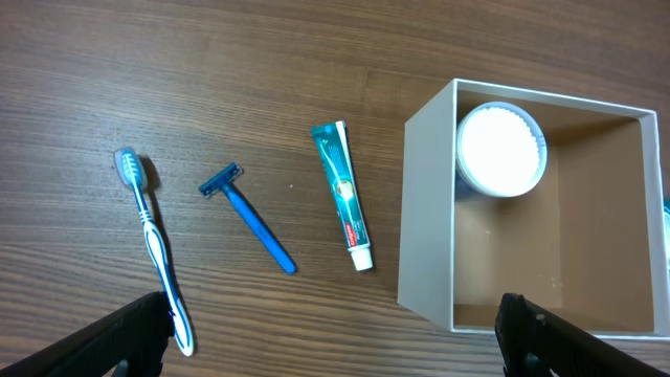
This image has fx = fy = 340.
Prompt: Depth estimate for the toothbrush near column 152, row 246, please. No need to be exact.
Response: approx. 0.29 metres

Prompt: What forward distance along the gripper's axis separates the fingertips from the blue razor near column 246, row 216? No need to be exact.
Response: approx. 0.19 metres

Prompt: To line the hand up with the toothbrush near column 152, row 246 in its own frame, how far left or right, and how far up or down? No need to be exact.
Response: 0.16 metres left and 0.10 metres down

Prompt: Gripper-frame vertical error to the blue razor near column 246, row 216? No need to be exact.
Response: 0.08 metres down

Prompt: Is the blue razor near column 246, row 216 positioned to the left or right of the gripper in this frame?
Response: left

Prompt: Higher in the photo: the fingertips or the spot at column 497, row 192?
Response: the spot at column 497, row 192

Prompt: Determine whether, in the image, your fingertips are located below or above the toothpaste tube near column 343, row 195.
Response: below

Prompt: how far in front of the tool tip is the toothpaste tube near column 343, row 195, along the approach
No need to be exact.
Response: approx. 0.21 metres

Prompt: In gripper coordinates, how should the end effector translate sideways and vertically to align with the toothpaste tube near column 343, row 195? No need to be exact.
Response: 0.01 metres right and 0.07 metres down

